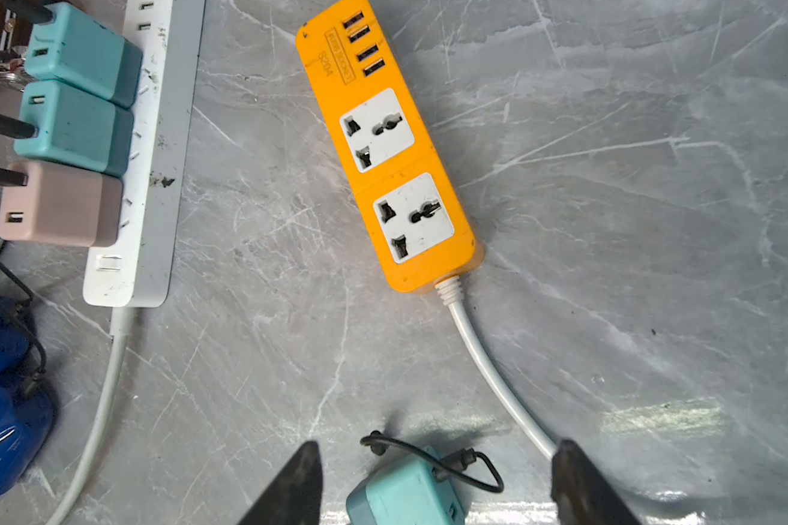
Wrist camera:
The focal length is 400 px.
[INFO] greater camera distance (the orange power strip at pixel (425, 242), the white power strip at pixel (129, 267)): the white power strip
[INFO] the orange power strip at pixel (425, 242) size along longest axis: 158 mm
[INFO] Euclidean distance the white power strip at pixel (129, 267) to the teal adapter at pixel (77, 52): 118 mm
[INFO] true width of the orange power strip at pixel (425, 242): 48 mm
